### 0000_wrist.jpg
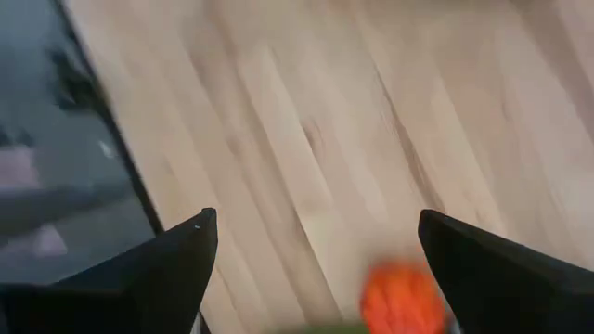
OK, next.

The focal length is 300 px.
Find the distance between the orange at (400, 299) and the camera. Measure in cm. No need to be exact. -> It's roughly 26 cm from the lens.
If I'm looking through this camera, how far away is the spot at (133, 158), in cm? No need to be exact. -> The camera is 41 cm from the spot at (133, 158).
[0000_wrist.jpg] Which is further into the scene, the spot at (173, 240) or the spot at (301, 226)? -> I think the spot at (301, 226).
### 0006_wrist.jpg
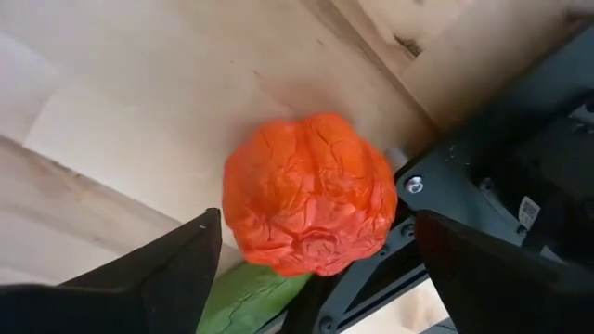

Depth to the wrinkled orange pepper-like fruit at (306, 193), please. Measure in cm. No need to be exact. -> Roughly 11 cm.
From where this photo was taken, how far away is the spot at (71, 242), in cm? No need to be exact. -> 18 cm.
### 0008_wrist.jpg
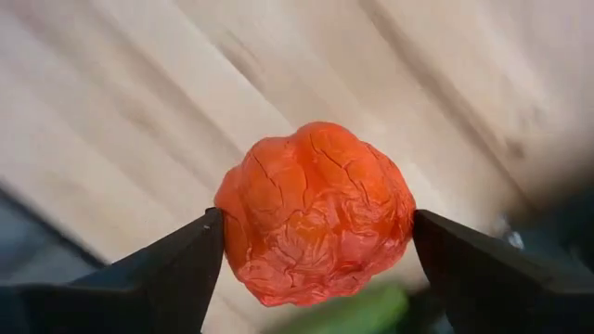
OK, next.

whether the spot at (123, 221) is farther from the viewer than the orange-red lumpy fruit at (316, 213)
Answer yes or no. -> yes
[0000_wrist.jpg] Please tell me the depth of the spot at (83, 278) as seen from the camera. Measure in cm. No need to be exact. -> Approximately 6 cm.
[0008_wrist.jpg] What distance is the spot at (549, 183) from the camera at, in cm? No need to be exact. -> Looks like 22 cm.
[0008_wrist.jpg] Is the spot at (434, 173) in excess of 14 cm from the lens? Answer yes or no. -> yes
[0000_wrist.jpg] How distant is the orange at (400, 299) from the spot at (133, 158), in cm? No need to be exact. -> They're about 37 cm apart.
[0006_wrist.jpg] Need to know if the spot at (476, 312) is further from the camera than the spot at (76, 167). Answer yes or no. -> no
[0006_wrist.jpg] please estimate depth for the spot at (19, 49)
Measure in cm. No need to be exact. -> Around 12 cm.
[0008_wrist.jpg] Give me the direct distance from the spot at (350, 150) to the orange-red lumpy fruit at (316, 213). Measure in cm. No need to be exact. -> That's roughly 3 cm.
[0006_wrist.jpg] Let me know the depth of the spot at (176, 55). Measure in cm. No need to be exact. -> Close to 13 cm.
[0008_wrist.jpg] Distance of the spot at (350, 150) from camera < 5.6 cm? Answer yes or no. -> no
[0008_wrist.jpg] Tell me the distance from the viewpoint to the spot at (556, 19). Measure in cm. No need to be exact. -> Somewhere near 18 cm.
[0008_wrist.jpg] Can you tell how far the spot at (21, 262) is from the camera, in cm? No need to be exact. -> The camera is 31 cm from the spot at (21, 262).
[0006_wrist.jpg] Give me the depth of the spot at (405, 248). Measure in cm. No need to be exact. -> 21 cm from the camera.
